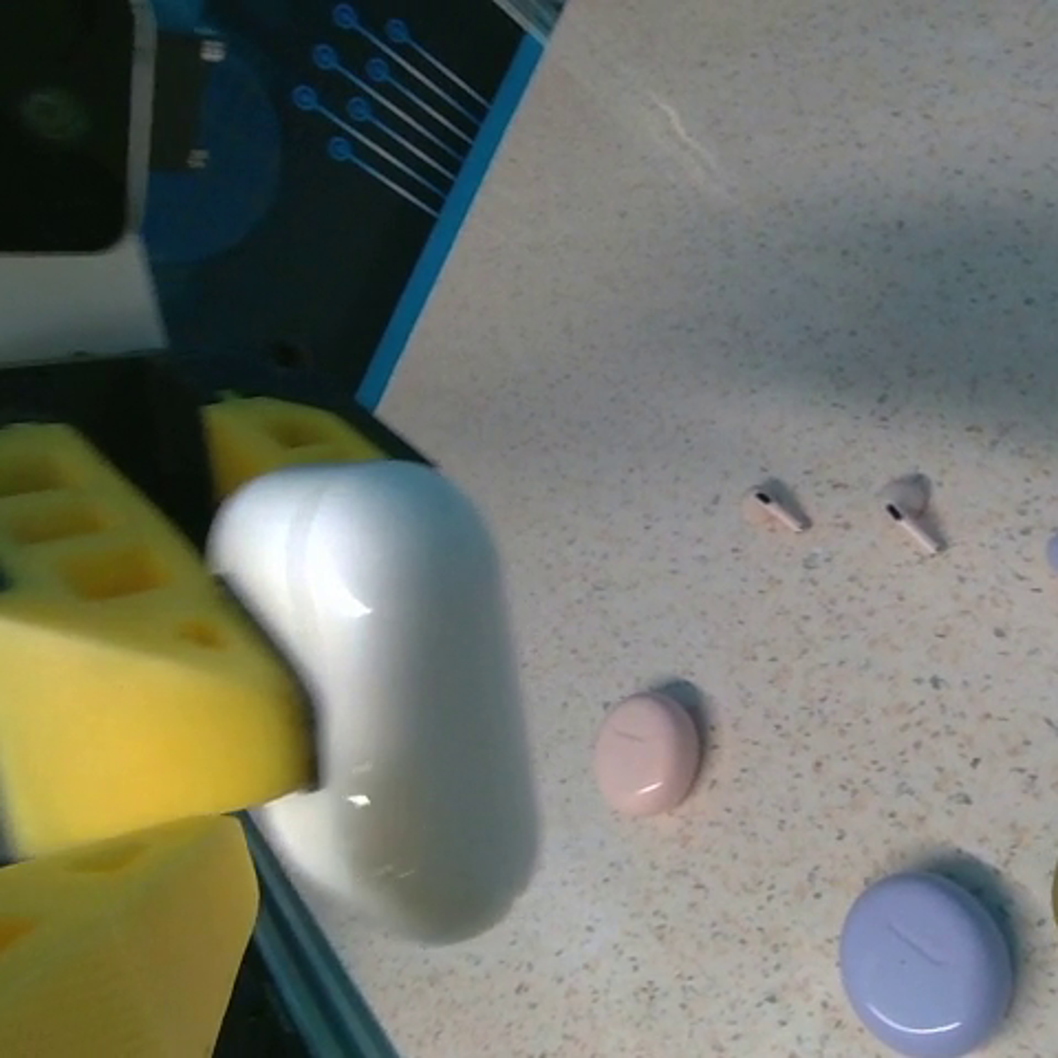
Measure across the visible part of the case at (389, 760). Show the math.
Physical span ≈ 5.6 cm
Edge pixels: (343, 463), (417, 940)
Span in the image = √((417 − 343)² + (940 − 463)²) = 483 px
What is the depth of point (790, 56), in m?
0.468
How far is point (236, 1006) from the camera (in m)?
0.476
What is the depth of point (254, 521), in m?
0.100
